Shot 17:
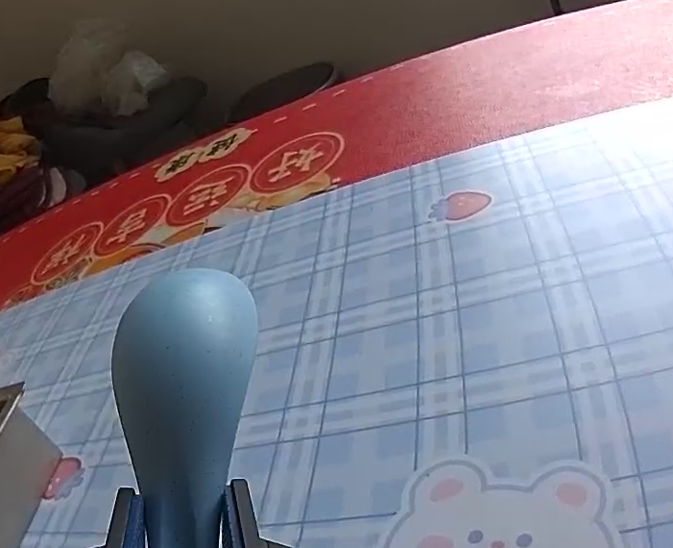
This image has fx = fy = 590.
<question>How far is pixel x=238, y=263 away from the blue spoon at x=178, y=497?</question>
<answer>~21.6 cm</answer>
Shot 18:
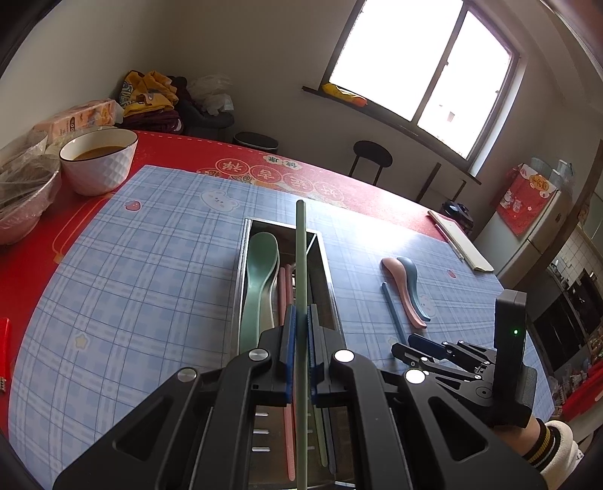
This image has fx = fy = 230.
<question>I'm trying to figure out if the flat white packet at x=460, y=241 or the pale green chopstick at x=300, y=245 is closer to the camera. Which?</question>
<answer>the pale green chopstick</answer>
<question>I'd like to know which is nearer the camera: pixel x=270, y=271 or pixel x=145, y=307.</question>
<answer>pixel x=145, y=307</answer>
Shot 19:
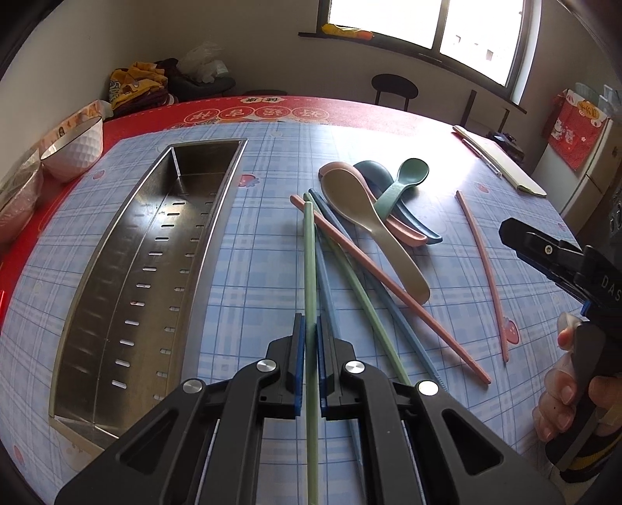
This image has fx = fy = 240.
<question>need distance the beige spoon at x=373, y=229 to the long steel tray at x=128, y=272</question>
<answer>~20.5 cm</answer>
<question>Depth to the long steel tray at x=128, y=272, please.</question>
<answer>~15.7 cm</answer>
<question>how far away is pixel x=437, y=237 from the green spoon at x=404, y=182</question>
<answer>~9.0 cm</answer>
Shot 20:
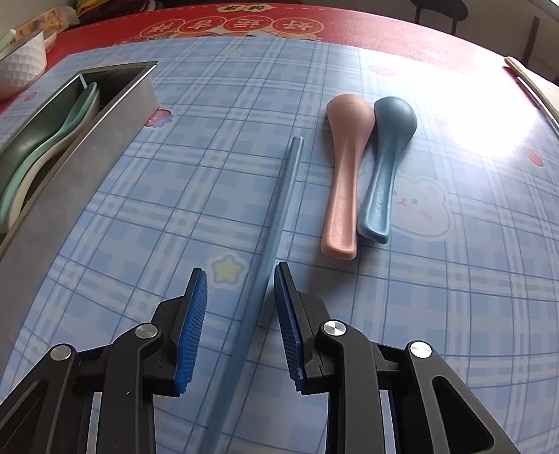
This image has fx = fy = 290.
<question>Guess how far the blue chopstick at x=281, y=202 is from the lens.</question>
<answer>~15.4 cm</answer>
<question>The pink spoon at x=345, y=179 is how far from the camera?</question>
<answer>~15.6 cm</answer>
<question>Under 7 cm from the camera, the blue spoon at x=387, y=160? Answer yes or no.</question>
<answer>no</answer>
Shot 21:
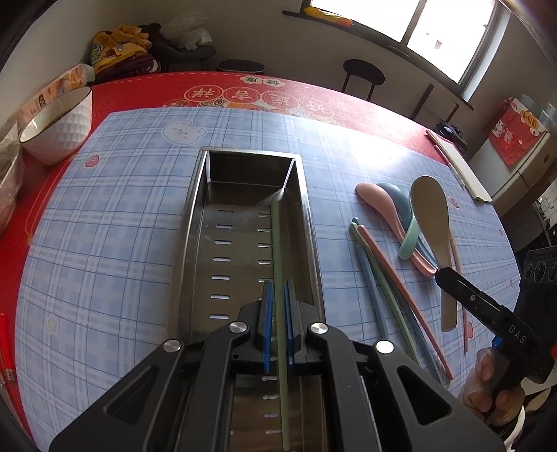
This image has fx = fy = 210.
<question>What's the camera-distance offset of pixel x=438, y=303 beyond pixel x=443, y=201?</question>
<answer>~4.1 cm</answer>
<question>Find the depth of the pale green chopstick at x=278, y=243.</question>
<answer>~18.6 cm</answer>
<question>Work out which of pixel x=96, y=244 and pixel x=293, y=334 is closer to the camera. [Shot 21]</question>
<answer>pixel x=293, y=334</answer>
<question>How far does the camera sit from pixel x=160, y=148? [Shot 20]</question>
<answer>~17.8 cm</answer>
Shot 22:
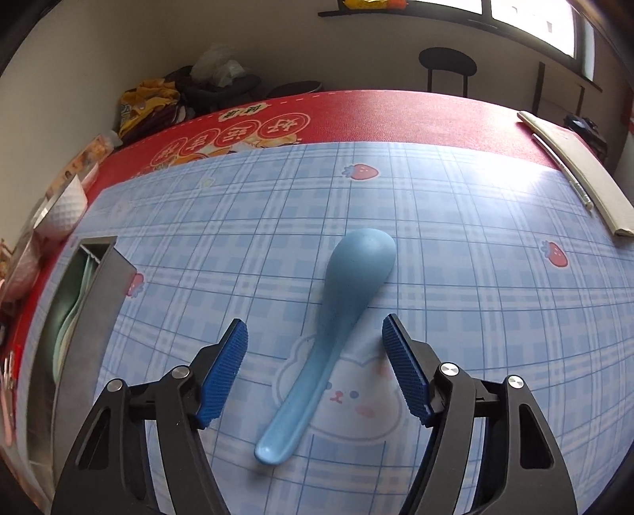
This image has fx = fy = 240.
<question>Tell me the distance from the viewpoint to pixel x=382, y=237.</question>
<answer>~13.9 cm</answer>
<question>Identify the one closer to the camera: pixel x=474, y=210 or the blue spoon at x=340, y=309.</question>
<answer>the blue spoon at x=340, y=309</answer>
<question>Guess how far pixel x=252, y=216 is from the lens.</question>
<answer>~18.9 cm</answer>
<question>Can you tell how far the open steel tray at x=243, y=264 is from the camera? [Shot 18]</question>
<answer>~21.1 cm</answer>
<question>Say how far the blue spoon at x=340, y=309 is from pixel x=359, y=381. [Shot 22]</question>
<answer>~3.8 cm</answer>
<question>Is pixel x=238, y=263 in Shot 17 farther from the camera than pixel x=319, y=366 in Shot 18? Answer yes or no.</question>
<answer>yes</answer>
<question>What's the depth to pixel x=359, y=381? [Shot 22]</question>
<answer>~10.8 cm</answer>
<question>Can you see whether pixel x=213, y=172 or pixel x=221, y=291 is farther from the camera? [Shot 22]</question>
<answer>pixel x=213, y=172</answer>
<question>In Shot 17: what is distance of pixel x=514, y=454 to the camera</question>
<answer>~16.2 cm</answer>
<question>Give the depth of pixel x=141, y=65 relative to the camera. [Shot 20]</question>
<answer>~17.6 cm</answer>
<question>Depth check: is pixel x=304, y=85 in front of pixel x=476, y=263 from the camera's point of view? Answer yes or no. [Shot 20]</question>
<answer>no</answer>
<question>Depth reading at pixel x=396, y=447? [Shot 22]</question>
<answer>~8.5 cm</answer>
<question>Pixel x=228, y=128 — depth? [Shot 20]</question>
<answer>~18.9 cm</answer>
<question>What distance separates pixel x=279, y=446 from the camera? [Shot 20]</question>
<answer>~9.0 cm</answer>
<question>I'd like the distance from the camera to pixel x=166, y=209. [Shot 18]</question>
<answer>~28.6 cm</answer>
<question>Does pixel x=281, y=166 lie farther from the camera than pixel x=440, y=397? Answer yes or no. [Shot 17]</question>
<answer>yes</answer>
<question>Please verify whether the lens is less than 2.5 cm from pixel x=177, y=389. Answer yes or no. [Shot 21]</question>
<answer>no</answer>
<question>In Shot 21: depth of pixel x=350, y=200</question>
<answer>~23.9 cm</answer>
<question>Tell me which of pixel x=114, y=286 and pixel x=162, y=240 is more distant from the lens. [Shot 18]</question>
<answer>pixel x=162, y=240</answer>
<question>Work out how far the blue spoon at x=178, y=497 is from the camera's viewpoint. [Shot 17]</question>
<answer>~11.0 cm</answer>
